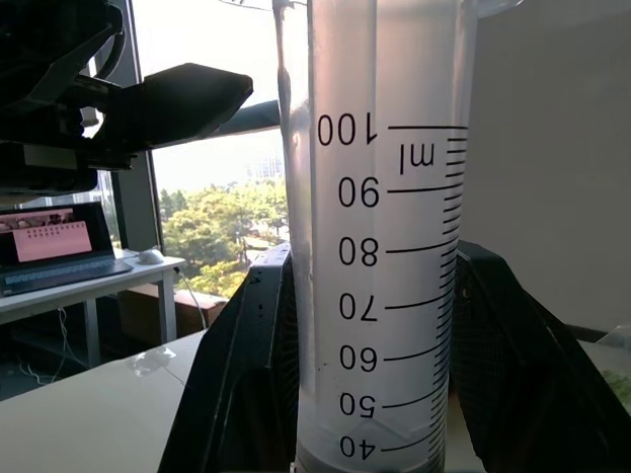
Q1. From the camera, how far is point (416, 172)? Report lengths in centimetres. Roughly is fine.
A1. 6 centimetres

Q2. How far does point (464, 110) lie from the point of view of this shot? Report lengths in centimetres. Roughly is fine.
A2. 7 centimetres

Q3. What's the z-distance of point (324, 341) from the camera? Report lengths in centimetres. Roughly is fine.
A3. 7 centimetres

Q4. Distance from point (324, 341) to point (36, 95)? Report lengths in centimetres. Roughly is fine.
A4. 10 centimetres

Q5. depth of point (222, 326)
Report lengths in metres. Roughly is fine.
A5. 0.07 metres

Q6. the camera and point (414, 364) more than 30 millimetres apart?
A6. Yep

